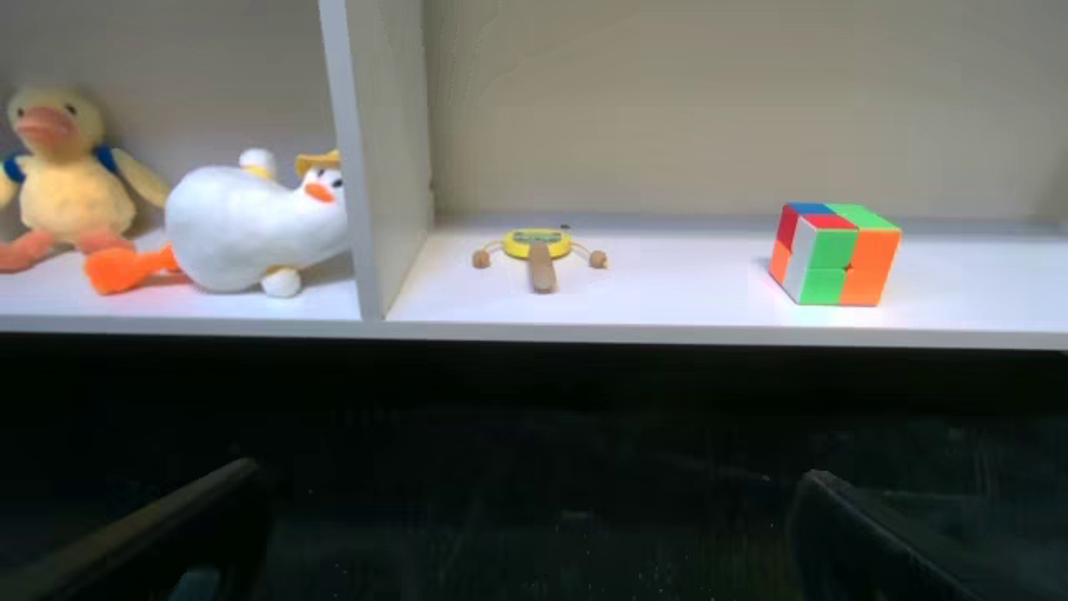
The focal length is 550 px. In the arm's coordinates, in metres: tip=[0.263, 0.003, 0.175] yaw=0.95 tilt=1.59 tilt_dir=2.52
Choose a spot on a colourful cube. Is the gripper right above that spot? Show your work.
Colourful cube: at (833, 252)
Going straight down, the gripper lands: below the picture
Offset right in the picture ~ 0.170 m
Offset up in the picture ~ 0.223 m
Picture right, in the arm's axes = (cos(yaw), sin(yaw)) = (cos(0.95), sin(0.95)) = (0.582, 0.813)
Picture up, in the arm's axes = (-sin(yaw), cos(yaw)) = (-0.813, 0.582)
Move = offset right * picture right + offset up * picture up = 0.170 * (0.582, 0.813) + 0.223 * (-0.813, 0.582) = (-0.082, 0.268) m
Target = tip + move = (0.263, 0.003) + (-0.082, 0.268) = (0.181, 0.271) m
Distance to move = sqrt((-0.082)**2 + 0.268**2) = 0.280 m
Lined up (within 0.02 m)? 0.280 >= 0.02, so no
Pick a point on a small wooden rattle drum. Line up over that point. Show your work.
Small wooden rattle drum: at (539, 252)
Going straight down, the gripper lands: below the picture
Offset right in the picture ~ 0.000 m
Offset up in the picture ~ 0.282 m
Picture right, in the arm's axes = (cos(yaw), sin(yaw)) = (cos(0.95), sin(0.95)) = (0.582, 0.813)
Picture up, in the arm's axes = (-sin(yaw), cos(yaw)) = (-0.813, 0.582)
Move = offset right * picture right + offset up * picture up = 0.000 * (0.582, 0.813) + 0.282 * (-0.813, 0.582) = (-0.229, 0.164) m
Target = tip + move = (0.263, 0.003) + (-0.229, 0.164) = (0.034, 0.167) m
Distance to move = sqrt((-0.229)**2 + 0.164**2) = 0.282 m
Lined up to begin with (within 0.02 m)? 0.282 >= 0.02, so no
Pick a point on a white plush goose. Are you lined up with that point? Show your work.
White plush goose: at (252, 226)
Going straight down, the gripper lands: below the picture
Offset right in the picture ~ -0.163 m
Offset up in the picture ~ 0.219 m
Picture right, in the arm's axes = (cos(yaw), sin(yaw)) = (cos(0.95), sin(0.95)) = (0.582, 0.813)
Picture up, in the arm's axes = (-sin(yaw), cos(yaw)) = (-0.813, 0.582)
Move = offset right * picture right + offset up * picture up = -0.163 * (0.582, 0.813) + 0.219 * (-0.813, 0.582) = (-0.273, -0.005) m
Target = tip + move = (0.263, 0.003) + (-0.273, -0.005) = (-0.010, -0.002) m
Distance to move = sqrt((-0.273)**2 + (-0.005)**2) = 0.273 m
Lined up (within 0.02 m)? 0.273 >= 0.02, so no
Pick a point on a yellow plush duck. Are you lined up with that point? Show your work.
Yellow plush duck: at (64, 176)
Going straight down, the gripper lands: below the picture
Offset right in the picture ~ -0.331 m
Offset up in the picture ~ 0.297 m
Picture right, in the arm's axes = (cos(yaw), sin(yaw)) = (cos(0.95), sin(0.95)) = (0.582, 0.813)
Picture up, in the arm's axes = (-sin(yaw), cos(yaw)) = (-0.813, 0.582)
Move = offset right * picture right + offset up * picture up = -0.331 * (0.582, 0.813) + 0.297 * (-0.813, 0.582) = (-0.434, -0.096) m
Target = tip + move = (0.263, 0.003) + (-0.434, -0.096) = (-0.171, -0.093) m
Distance to move = sqrt((-0.434)**2 + (-0.096)**2) = 0.444 m
Lined up (within 0.02 m)? 0.444 >= 0.02, so no
